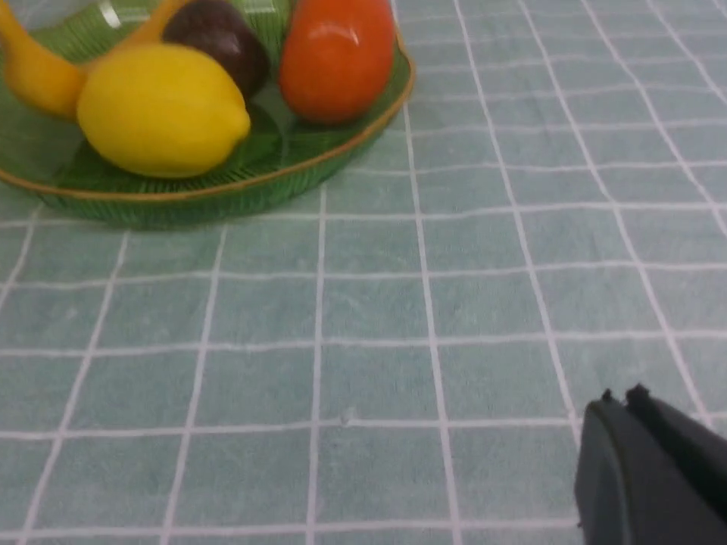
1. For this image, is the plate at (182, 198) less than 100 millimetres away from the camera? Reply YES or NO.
NO
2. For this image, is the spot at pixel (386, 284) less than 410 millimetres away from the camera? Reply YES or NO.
YES
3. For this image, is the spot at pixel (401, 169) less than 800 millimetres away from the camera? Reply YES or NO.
YES
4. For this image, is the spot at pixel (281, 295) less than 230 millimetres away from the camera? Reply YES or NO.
NO
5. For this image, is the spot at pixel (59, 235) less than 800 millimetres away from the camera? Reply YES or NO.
YES
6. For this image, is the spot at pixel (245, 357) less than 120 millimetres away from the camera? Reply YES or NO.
NO
